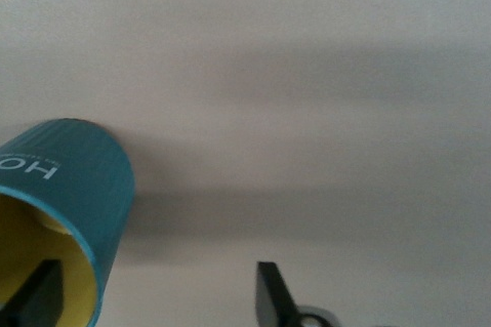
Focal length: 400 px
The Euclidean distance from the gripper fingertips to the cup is 2.2 inches.
